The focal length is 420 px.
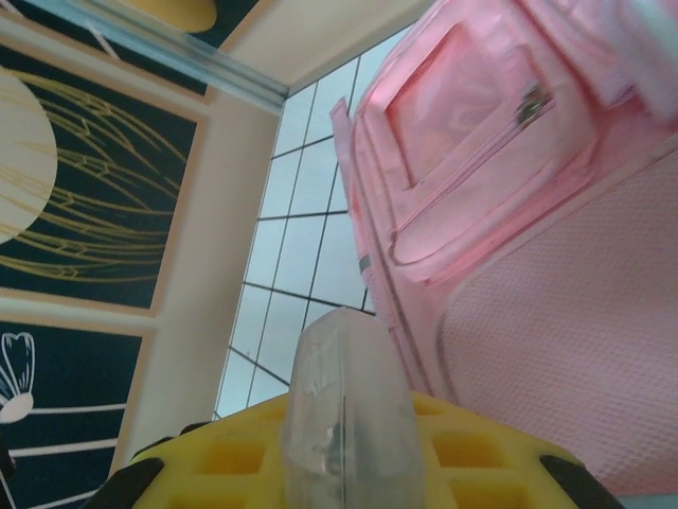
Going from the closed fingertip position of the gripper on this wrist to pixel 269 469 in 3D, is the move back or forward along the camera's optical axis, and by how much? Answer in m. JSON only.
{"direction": "back", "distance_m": 0.032}

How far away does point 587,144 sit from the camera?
0.153 m

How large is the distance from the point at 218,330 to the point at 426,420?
65.0cm

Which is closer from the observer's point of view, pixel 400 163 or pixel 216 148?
pixel 400 163

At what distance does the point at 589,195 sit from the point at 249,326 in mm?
512

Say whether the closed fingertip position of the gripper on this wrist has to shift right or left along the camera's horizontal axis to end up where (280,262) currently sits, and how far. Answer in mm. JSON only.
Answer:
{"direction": "left", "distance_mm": 80}

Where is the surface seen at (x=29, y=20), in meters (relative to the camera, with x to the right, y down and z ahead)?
(-0.408, -0.314, 0.548)

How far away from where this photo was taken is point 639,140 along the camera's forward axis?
140mm

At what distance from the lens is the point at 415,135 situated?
249 mm

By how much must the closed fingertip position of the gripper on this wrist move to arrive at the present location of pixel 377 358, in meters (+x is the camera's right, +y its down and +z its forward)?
(0.004, -0.018, -0.025)

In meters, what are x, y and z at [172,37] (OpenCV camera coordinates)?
(-0.247, -0.328, 0.616)

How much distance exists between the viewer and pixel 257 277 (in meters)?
0.607

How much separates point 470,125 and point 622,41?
72mm

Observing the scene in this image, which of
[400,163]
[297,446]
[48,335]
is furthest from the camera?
[48,335]

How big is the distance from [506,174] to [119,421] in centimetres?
66.6

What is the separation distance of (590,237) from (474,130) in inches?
3.40

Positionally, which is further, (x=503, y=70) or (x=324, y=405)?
(x=503, y=70)

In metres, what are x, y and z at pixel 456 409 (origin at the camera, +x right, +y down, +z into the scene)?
(0.022, 0.028, 0.078)

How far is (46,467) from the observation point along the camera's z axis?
58.2 centimetres

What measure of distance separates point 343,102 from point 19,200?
44.9 centimetres

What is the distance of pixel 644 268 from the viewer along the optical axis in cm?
12.7

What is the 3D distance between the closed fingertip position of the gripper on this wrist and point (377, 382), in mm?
33

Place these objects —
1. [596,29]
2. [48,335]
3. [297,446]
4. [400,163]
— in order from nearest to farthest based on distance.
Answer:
[297,446] → [596,29] → [400,163] → [48,335]

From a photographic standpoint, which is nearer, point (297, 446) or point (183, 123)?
point (297, 446)

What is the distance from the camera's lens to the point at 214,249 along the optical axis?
68.5 cm

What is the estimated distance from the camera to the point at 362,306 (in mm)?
395

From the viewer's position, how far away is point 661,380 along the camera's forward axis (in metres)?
0.119
